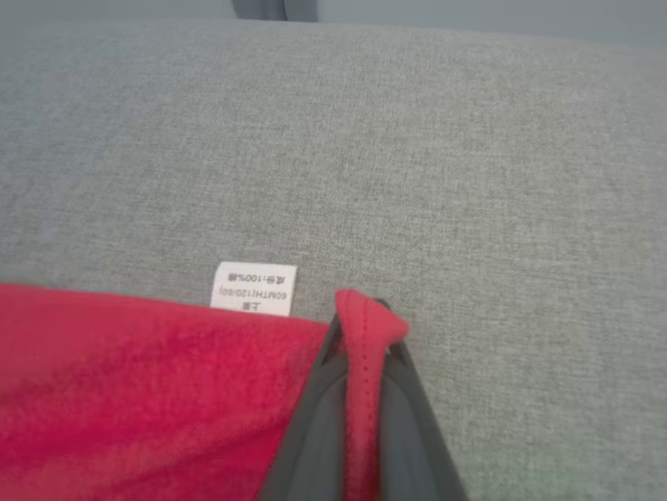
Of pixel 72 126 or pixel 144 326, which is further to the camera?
pixel 72 126

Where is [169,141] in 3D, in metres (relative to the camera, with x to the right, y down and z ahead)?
(-0.065, -0.043, 0.145)

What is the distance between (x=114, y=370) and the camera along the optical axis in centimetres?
9.7

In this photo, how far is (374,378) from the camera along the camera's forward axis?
7.5 cm

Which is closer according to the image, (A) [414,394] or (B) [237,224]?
(A) [414,394]

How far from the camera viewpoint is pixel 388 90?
14.9 centimetres

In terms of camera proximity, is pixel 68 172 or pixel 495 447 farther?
pixel 68 172

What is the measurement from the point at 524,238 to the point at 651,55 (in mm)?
127

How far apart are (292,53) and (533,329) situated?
0.156 metres

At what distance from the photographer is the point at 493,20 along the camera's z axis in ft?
1.368

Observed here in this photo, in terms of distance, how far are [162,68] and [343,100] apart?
0.292 feet

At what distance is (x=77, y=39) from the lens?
194 mm

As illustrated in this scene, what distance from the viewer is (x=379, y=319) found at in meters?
0.087

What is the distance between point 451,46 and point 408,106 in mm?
47

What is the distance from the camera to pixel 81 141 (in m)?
0.149

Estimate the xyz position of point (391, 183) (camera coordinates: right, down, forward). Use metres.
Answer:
(0.021, -0.024, 0.125)

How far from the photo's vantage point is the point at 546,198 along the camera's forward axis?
117 millimetres
